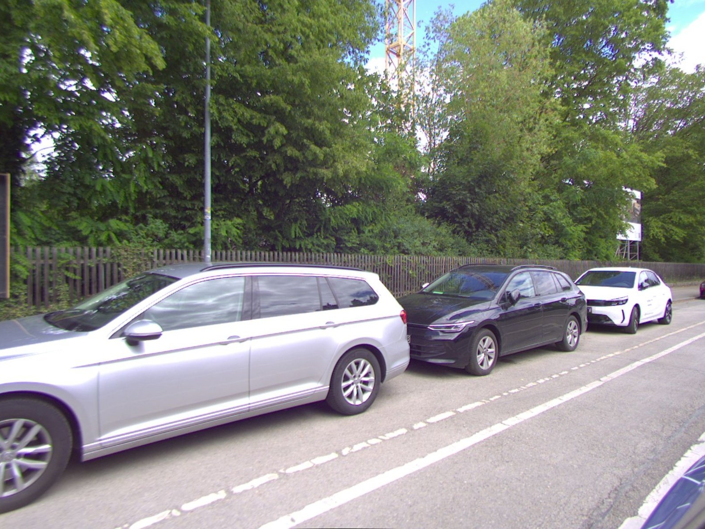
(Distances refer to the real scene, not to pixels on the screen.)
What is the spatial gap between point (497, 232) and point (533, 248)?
7.44ft

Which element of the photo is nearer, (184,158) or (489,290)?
(489,290)

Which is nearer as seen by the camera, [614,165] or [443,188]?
[443,188]

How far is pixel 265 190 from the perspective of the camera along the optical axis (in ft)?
30.8

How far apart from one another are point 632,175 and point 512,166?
749 centimetres

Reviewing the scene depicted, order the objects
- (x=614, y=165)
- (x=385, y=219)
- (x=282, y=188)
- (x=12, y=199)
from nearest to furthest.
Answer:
(x=12, y=199)
(x=282, y=188)
(x=385, y=219)
(x=614, y=165)

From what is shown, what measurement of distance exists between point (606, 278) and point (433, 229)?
4.79 metres

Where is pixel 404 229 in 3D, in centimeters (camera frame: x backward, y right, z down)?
(-1327, 158, -103)

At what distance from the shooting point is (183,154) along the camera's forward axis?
27.1ft

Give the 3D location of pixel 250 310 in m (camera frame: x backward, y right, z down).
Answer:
(-3.66, -0.86, 0.37)

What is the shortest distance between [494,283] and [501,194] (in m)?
10.1

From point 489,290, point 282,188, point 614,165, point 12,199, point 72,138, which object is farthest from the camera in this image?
point 614,165

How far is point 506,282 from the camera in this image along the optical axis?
6.65m

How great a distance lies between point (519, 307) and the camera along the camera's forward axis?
254 inches

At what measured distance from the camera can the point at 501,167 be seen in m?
15.6

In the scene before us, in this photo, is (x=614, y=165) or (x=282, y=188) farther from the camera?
(x=614, y=165)

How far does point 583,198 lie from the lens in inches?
734

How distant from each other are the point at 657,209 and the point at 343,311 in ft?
111

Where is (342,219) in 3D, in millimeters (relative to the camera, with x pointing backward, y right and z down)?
(-10732, -244, -1058)

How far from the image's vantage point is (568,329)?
24.9 ft

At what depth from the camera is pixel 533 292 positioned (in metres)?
7.12

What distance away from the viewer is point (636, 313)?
976 centimetres

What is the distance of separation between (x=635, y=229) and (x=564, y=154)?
30.7 feet
